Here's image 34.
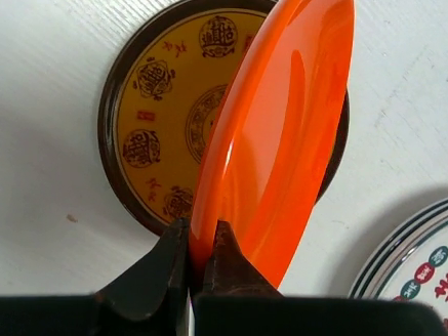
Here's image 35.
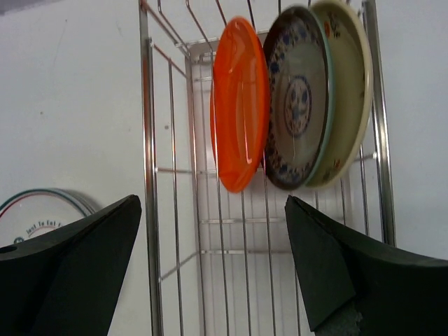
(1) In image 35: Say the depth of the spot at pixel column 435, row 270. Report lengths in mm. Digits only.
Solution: 46
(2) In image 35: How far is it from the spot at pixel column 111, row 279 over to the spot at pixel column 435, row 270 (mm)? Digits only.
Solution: 109
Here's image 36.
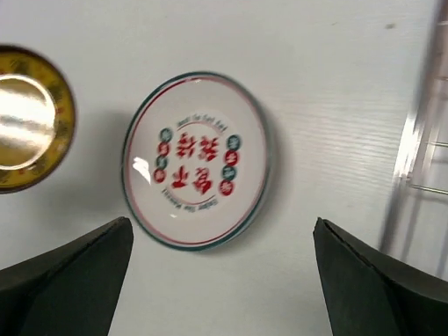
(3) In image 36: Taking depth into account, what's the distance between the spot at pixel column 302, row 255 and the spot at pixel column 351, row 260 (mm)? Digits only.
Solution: 261
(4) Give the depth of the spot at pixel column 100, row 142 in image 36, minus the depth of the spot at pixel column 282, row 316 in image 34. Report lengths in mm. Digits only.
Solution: 481
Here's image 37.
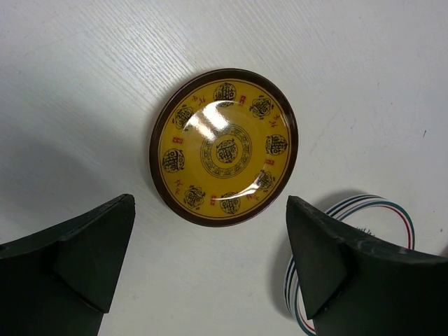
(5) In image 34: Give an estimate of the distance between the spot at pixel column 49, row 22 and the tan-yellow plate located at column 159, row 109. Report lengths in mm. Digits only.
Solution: 71
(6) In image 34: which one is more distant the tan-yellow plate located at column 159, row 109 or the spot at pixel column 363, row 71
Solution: spot at pixel column 363, row 71
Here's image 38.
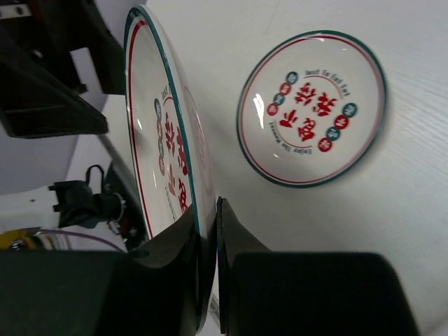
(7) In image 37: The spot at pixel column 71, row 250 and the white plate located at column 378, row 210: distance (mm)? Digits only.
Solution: 349
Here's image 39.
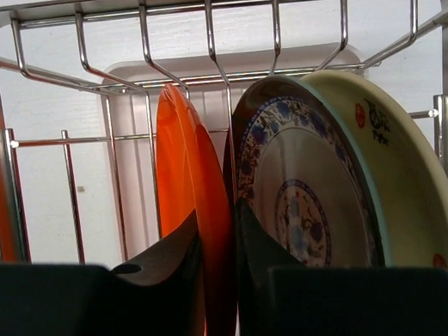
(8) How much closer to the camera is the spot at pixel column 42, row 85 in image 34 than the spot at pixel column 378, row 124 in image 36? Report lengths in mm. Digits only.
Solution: 117
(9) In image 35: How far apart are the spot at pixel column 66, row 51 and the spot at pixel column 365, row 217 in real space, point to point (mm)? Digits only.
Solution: 469
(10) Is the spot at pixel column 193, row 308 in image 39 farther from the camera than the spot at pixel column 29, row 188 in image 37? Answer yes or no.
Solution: No
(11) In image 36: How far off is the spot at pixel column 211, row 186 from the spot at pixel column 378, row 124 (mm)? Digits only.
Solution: 184
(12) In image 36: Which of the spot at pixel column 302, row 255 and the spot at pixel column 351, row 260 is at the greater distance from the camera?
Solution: spot at pixel column 302, row 255
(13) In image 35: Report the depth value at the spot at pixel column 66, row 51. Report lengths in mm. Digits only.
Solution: 405
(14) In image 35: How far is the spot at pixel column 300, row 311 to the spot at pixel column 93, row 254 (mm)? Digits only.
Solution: 294
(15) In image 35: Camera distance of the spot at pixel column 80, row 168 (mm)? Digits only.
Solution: 396
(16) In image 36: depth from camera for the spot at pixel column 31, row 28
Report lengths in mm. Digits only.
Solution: 624
